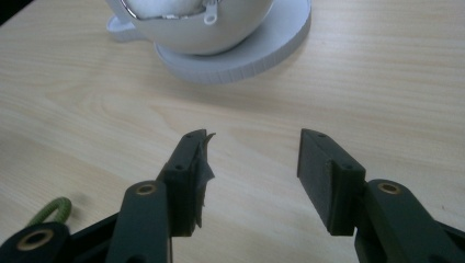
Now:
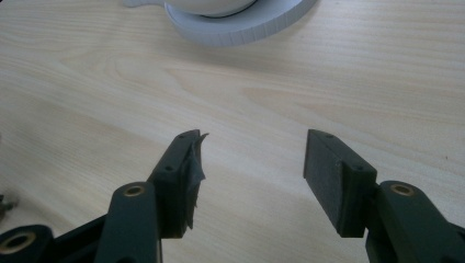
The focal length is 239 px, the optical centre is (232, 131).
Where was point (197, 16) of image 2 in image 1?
[186, 55]
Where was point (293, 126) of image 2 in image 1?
[283, 170]
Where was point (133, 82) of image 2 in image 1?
[119, 120]
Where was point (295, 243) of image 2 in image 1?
out of view
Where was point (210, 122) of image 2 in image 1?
hidden
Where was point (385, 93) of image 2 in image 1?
[376, 136]
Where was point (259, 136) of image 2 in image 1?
[248, 181]
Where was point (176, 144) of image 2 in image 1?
on the gripper
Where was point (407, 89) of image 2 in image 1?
[398, 131]
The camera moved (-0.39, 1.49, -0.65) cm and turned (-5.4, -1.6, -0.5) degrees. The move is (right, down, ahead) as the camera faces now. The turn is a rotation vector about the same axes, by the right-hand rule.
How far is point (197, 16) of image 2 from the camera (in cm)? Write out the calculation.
Match in image 1: (186, 55)
Lens distortion: small
Without the rotation = (186, 55) rotated by (5.4, 1.6, 0.5) degrees = (192, 29)
Disparity in y = 29 - 16 = 13 px
Pixels from centre = 29 - 131 = -102 px
Depth = (focal length * move down - pixels from centre * move ahead) / disparity = (239 * 1.49 - (-102) * (-0.65)) / 13 = (356.11 - 66.3) / 13 = 289.81 / 13 = 22.3 cm
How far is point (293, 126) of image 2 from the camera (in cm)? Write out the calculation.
Match in image 1: (283, 170)
Lens distortion: small
Without the rotation = (283, 170) rotated by (5.4, 1.6, 0.5) degrees = (289, 148)
Disparity in y = 148 - 126 = 22 px
Pixels from centre = 148 - 131 = 17 px
Depth = (focal length * move down - pixels from centre * move ahead) / disparity = (239 * 1.49 - 17 * (-0.65)) / 22 = (356.11 - (-11.05)) / 22 = 367.16 / 22 = 16.7 cm
